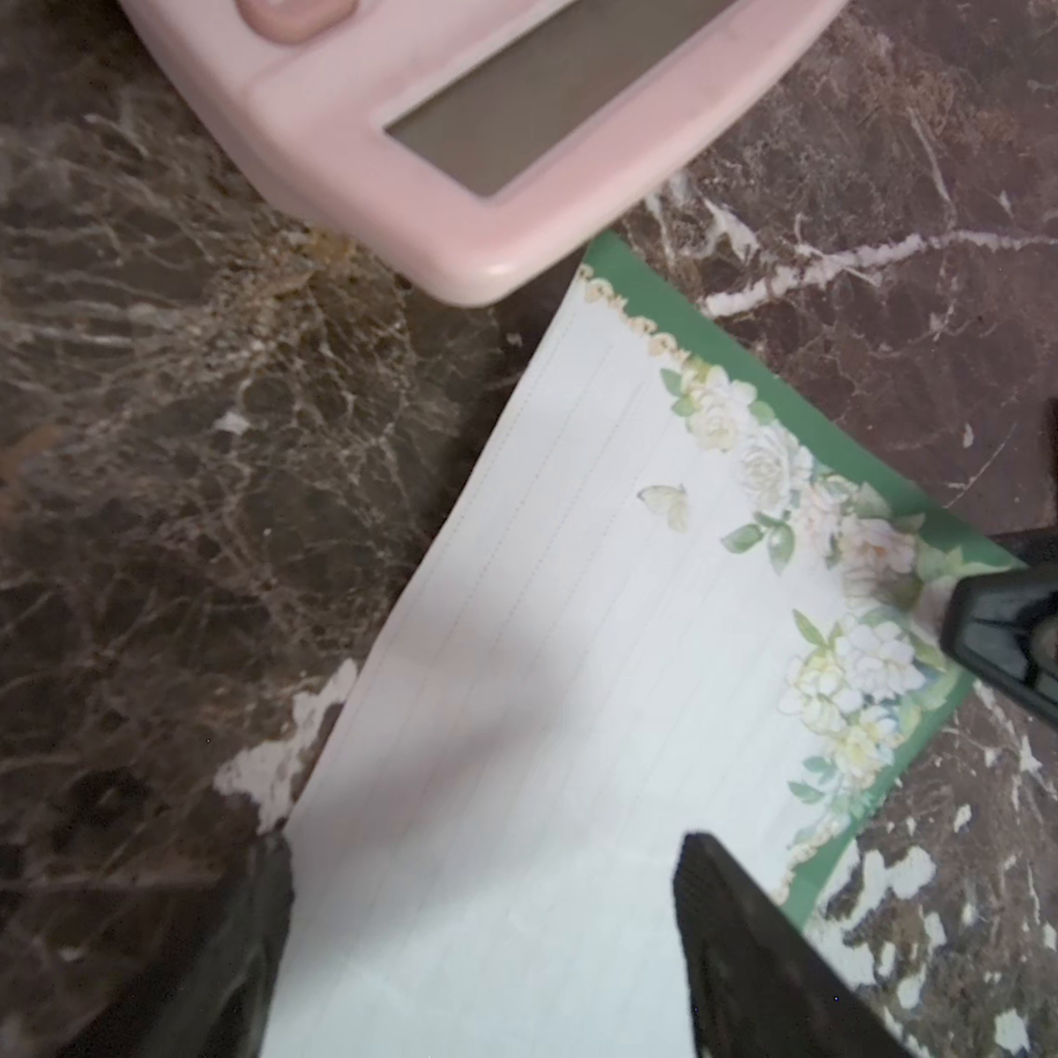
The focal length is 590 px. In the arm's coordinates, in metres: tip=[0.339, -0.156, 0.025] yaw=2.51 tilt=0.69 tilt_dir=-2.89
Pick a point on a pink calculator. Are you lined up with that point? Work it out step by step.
Pink calculator: at (459, 130)
Where the gripper would land if it went straight down: (428, 823)
Error right in the picture ≈ -0.011 m, ignoring height (the point only appears right of the landing spot because of the viewpoint)
Error up in the picture ≈ 0.100 m
Picture right, in the arm's axes = (cos(yaw), sin(yaw)) = (cos(2.51), sin(2.51)) = (-0.807, 0.590)
Picture up, in the arm's axes = (-sin(yaw), cos(yaw)) = (-0.590, -0.807)
Move = error right × picture right + error up × picture up = -0.011 × (-0.807, 0.590) + 0.100 × (-0.590, -0.807) = (-0.050, -0.087) m
Goal = tip + move = (0.339, -0.156) + (-0.050, -0.087) = (0.289, -0.243) m
Distance to move = √((-0.050)² + (-0.087)²) = 0.100 m
Lined up (within 0.02 m)? 0.100 ≥ 0.02, so no
